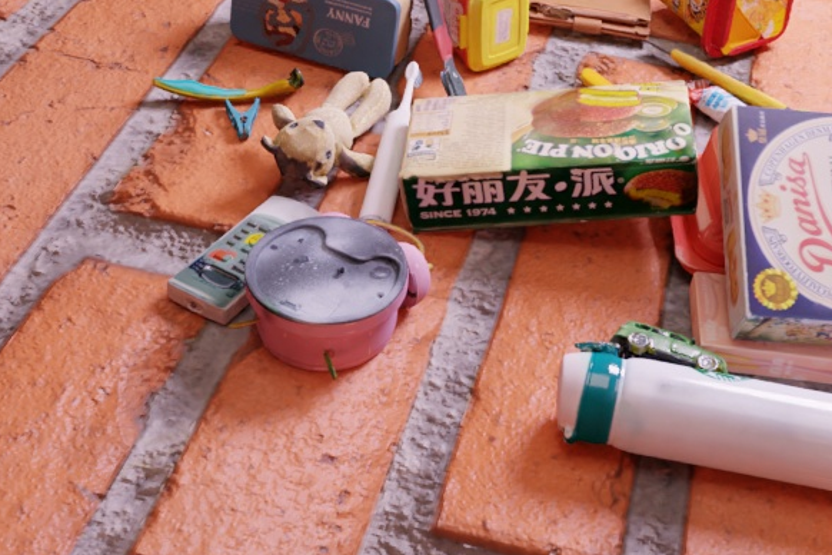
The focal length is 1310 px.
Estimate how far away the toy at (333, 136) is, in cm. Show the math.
Edges: (271, 107), (390, 107)
Physical size across the line of sight ≈ 10.2 cm
Size in the image = 390 − 271 = 119 px
Depth = focal length × physical size ÷ size in the image = 1310 × 10.2 ÷ 119 = 112.3 cm
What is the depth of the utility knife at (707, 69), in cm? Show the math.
Edges: (645, 40), (778, 108)
Physical size across the line of sight ≈ 14.8 cm
Size in the image = √((778 − 645)² + (108 − 40)²) = 149 px
Depth = focal length × physical size ÷ size in the image = 1310 × 14.8 ÷ 149 = 130.1 cm
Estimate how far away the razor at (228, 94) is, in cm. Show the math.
Edges: (157, 87), (304, 78)
Physical size across the line of sight ≈ 13.3 cm
Size in the image = √((304 − 157)² + (87 − 78)²) = 147 px
Depth = focal length × physical size ÷ size in the image = 1310 × 13.3 ÷ 147 = 118.5 cm
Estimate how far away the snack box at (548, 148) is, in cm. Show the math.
Edges: (400, 165), (696, 146)
Physical size across the line of sight ≈ 24.7 cm
Size in the image = √((696 − 400)² + (165 − 146)²) = 297 px
Depth = focal length × physical size ÷ size in the image = 1310 × 24.7 ÷ 297 = 108.9 cm
